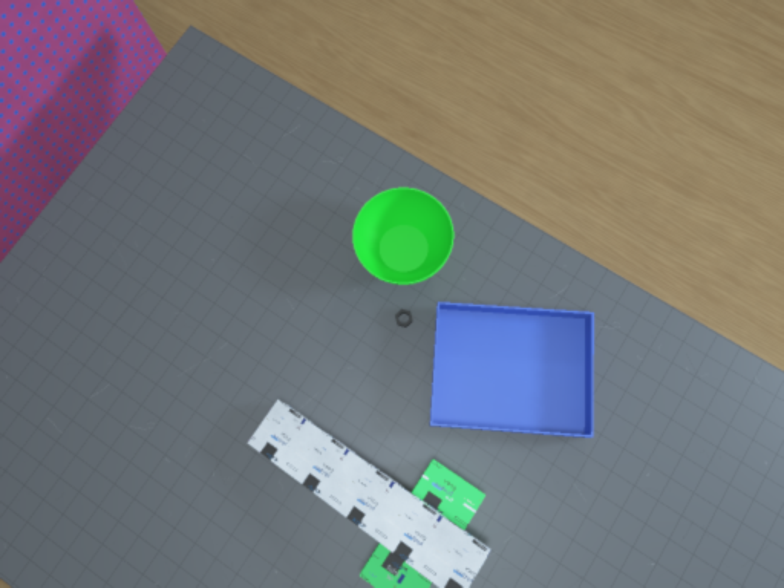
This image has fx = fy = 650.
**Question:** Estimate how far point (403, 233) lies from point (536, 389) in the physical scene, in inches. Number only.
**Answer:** 8.1

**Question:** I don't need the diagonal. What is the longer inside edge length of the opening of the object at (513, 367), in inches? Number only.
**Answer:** 5.8

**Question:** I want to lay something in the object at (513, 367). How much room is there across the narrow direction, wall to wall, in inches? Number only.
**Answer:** 4.5

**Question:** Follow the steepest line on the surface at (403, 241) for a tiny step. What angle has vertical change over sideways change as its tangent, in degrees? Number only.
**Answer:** 0

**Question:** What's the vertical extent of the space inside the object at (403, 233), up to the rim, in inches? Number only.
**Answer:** 1.7

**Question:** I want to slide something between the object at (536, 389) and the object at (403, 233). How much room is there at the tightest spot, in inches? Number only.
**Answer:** 1.0

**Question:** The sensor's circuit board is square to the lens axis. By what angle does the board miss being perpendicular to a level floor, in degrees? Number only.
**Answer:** 77

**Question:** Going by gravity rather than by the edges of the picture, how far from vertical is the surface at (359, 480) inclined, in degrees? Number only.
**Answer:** 81

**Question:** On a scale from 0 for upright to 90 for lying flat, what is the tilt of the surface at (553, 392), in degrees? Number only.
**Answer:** 90

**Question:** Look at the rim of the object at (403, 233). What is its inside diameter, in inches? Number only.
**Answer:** 3.7

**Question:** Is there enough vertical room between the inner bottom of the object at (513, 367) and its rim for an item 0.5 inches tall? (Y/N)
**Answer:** Y

